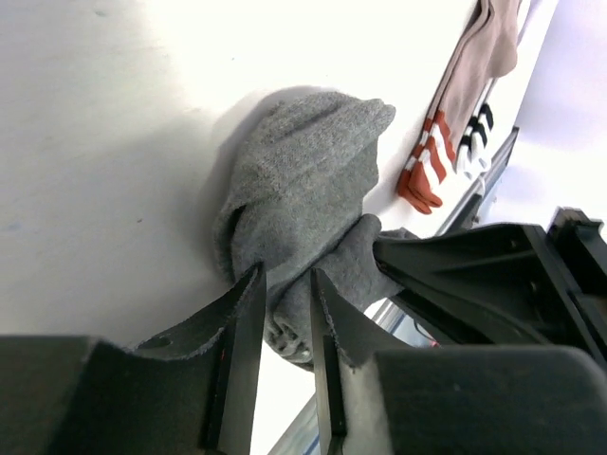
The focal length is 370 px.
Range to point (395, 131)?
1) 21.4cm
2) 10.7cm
1
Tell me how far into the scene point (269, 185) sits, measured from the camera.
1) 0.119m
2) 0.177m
1
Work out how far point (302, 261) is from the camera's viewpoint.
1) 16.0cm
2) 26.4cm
1
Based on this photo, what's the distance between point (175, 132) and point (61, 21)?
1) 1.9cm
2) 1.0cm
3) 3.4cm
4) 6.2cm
3
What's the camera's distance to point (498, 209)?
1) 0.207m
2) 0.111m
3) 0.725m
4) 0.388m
3
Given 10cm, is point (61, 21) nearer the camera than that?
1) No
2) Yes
2
